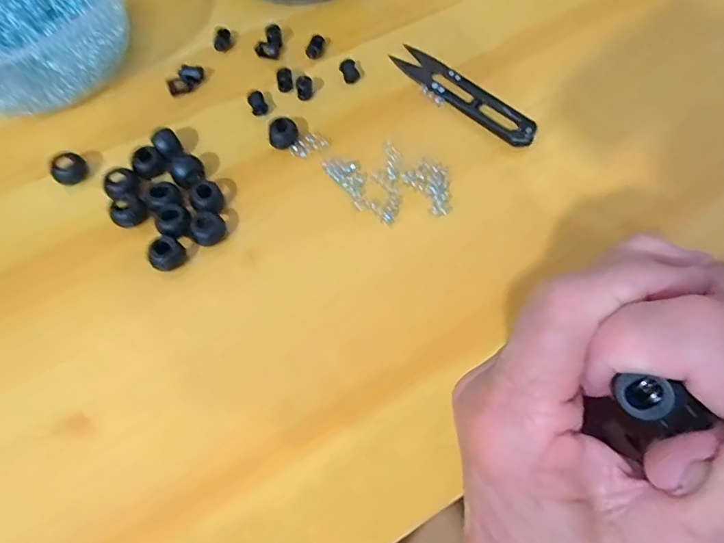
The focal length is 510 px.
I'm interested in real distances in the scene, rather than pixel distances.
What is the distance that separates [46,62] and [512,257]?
0.274m

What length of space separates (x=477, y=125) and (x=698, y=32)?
7.26 inches

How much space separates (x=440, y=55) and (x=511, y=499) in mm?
267

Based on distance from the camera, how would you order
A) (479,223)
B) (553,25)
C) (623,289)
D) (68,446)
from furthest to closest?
1. (553,25)
2. (479,223)
3. (68,446)
4. (623,289)

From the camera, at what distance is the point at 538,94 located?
30.5 centimetres

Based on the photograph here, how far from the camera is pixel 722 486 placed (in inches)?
4.28

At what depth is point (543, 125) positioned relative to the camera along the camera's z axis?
298 millimetres

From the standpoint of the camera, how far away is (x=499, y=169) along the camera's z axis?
28.2 cm

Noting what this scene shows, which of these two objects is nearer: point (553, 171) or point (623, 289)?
point (623, 289)

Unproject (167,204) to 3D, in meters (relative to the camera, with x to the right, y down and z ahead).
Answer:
(-0.097, -0.034, 0.255)

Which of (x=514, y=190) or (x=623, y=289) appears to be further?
(x=514, y=190)

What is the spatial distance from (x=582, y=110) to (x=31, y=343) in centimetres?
31.9

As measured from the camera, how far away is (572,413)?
0.414 ft

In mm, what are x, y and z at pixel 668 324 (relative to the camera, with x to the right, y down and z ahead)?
(70, 12, 117)

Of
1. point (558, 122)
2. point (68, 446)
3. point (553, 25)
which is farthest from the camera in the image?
point (553, 25)

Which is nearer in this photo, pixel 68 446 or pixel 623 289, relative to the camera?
pixel 623 289

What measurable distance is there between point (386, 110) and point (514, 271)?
4.78 inches

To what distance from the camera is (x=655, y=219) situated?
0.896ft

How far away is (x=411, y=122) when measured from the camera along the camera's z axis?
295 millimetres

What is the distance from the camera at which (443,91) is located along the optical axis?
302 mm

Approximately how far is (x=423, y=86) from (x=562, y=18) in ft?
0.369

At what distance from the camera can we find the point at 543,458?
124 mm

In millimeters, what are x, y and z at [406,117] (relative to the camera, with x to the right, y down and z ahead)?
(26, -89, 297)
